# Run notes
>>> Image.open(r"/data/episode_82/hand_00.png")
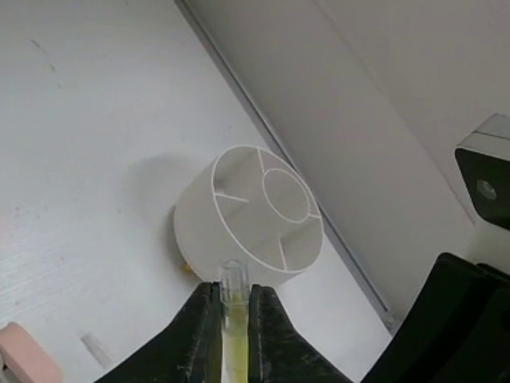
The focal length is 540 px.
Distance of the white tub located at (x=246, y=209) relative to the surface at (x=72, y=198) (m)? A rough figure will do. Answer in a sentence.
The surface at (x=72, y=198) and the white tub located at (x=246, y=209) are 0.17 m apart.

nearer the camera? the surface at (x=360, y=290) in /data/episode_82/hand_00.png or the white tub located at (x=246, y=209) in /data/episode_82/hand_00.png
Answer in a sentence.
Of the surface at (x=360, y=290) in /data/episode_82/hand_00.png and the white tub located at (x=246, y=209) in /data/episode_82/hand_00.png, the lower depth value goes to the white tub located at (x=246, y=209) in /data/episode_82/hand_00.png.

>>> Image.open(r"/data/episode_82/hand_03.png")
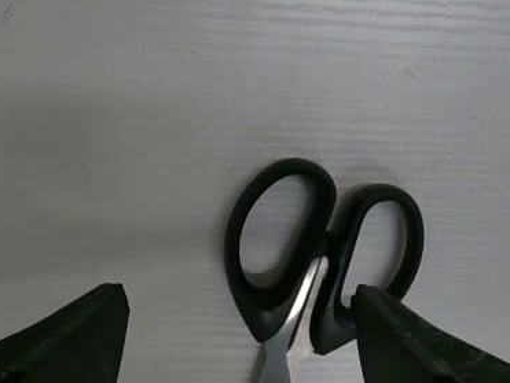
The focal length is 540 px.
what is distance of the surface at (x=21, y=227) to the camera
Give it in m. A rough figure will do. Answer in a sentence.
The surface at (x=21, y=227) sits 0.16 m from the camera.

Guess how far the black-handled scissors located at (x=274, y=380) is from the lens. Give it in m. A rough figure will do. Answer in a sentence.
The camera sees the black-handled scissors located at (x=274, y=380) at a depth of 0.18 m.

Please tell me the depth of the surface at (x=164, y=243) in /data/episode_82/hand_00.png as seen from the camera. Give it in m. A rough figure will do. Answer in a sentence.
The surface at (x=164, y=243) in /data/episode_82/hand_00.png appears at a camera distance of 0.57 m.

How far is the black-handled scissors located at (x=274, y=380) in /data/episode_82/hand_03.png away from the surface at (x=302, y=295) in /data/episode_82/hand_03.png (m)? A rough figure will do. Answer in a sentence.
distance from the black-handled scissors located at (x=274, y=380) in /data/episode_82/hand_03.png to the surface at (x=302, y=295) in /data/episode_82/hand_03.png is roughly 0.03 m

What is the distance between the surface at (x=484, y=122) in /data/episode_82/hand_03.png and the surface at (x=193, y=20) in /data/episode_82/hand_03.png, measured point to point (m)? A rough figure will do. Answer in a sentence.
The direct distance between the surface at (x=484, y=122) in /data/episode_82/hand_03.png and the surface at (x=193, y=20) in /data/episode_82/hand_03.png works out to 0.10 m.

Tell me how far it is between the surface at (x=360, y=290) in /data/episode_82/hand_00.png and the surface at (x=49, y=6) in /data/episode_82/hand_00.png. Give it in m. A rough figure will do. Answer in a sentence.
Taking depth into account, the surface at (x=360, y=290) in /data/episode_82/hand_00.png and the surface at (x=49, y=6) in /data/episode_82/hand_00.png are 0.54 m apart.

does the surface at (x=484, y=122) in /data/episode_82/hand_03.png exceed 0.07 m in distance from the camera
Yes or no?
Yes

